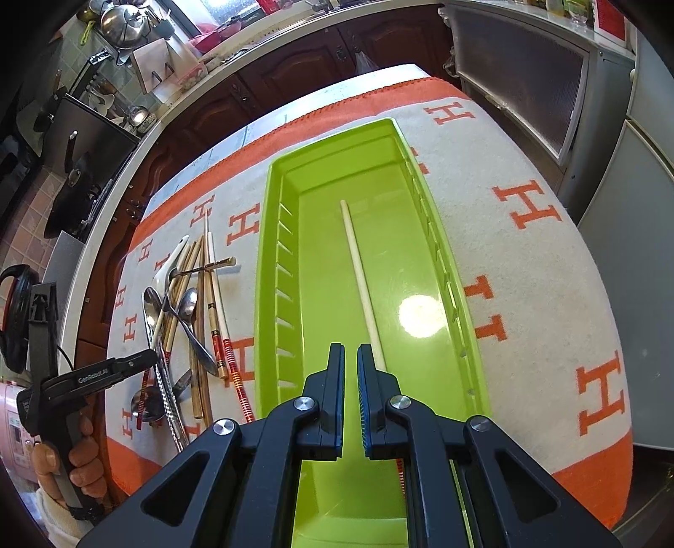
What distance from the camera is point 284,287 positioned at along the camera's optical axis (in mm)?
182

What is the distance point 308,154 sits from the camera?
8.23 inches

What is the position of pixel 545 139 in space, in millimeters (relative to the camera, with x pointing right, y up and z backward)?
(456, 347, -389)

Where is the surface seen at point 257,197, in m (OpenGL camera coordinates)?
(-0.107, 0.108, -0.276)

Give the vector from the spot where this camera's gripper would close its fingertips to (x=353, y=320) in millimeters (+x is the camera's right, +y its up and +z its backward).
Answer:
(2, 16, -47)

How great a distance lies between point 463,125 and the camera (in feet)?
0.700

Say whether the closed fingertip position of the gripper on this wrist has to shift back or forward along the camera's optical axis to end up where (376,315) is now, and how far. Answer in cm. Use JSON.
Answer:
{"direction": "forward", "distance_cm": 4.2}

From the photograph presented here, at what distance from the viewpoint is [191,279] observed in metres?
0.268

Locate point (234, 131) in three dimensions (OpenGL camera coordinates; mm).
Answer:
(-440, 607, -789)

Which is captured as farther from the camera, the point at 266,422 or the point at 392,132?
the point at 392,132

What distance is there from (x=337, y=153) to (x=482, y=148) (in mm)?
139

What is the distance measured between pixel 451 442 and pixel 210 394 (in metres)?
0.211

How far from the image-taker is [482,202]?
0.176m

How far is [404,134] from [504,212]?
13.9 cm

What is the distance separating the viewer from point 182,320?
0.239 m

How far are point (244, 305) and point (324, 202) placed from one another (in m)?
0.118

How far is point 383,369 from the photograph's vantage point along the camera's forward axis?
6.05 inches

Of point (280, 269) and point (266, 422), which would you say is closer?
point (266, 422)

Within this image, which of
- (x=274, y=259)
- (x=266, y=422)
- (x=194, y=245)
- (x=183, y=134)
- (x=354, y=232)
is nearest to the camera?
(x=266, y=422)

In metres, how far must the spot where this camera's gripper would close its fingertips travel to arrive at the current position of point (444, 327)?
0.064

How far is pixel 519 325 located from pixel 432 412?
0.103 m

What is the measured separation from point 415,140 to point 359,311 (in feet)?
0.601

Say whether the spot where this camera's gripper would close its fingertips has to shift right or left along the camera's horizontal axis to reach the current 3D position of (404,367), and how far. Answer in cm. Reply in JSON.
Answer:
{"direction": "right", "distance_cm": 3.3}

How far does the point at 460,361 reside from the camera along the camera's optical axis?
0.453 feet

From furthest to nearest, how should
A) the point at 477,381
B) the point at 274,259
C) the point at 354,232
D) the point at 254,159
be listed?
the point at 254,159 → the point at 354,232 → the point at 274,259 → the point at 477,381

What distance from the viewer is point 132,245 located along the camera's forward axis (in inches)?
16.18

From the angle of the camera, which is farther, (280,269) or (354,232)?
(354,232)
